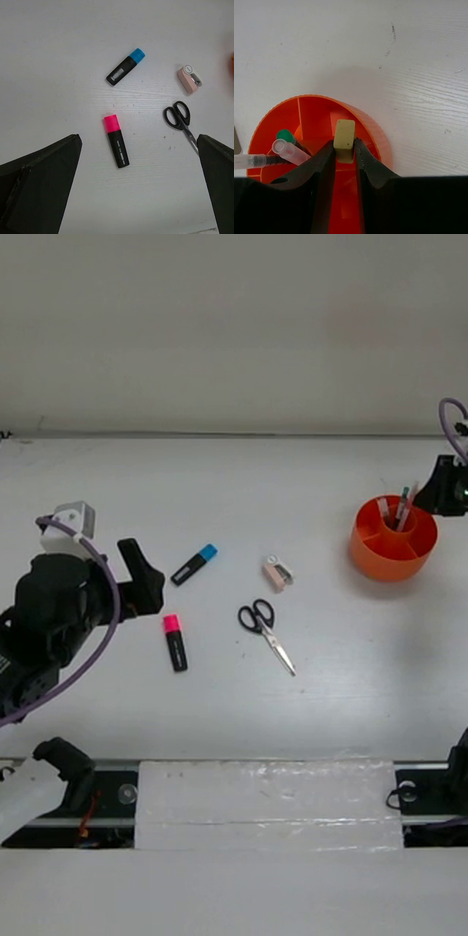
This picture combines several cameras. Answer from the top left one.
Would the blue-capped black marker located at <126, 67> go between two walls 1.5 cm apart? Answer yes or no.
no
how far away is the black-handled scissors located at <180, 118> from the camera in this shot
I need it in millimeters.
447 mm
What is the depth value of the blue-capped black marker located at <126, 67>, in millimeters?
417 mm
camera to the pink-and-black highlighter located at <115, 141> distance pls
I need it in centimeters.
37.9 cm
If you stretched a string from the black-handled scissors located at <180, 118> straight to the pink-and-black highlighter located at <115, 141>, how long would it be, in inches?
6.3 in
